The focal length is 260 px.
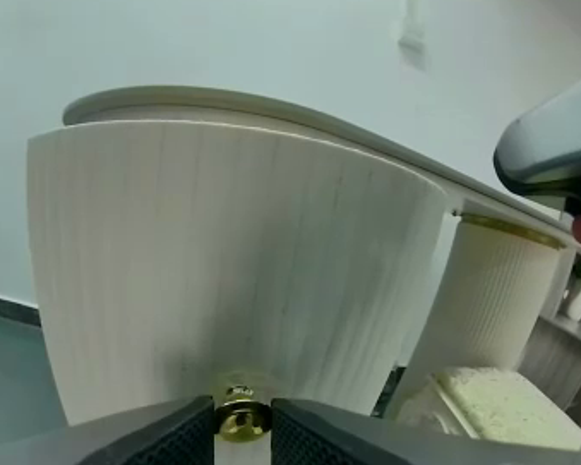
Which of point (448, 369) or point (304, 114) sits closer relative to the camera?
point (304, 114)

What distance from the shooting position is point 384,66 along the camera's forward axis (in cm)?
83.0

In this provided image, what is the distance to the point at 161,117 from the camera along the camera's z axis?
0.209m

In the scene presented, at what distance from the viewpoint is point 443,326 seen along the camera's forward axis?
0.626 metres

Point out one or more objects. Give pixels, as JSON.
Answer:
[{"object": "small brass knob", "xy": [237, 419]}]

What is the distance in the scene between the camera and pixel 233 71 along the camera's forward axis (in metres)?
0.760

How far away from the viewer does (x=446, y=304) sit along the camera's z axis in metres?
0.638

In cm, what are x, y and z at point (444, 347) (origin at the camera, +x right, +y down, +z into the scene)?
(41.3, 28.2, 60.3)

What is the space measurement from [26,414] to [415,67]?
178.2 centimetres

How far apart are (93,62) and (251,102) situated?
920mm

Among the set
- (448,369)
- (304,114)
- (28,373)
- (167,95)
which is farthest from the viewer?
(28,373)

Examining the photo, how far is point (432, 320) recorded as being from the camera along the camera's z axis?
0.667 m

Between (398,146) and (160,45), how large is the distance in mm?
860

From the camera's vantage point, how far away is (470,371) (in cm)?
41.8

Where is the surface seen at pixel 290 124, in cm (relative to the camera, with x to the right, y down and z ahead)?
(0.2, -10.2, 24.2)

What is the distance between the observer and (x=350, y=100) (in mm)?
830

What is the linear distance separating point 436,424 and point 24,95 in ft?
5.172

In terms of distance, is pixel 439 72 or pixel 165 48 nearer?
pixel 165 48
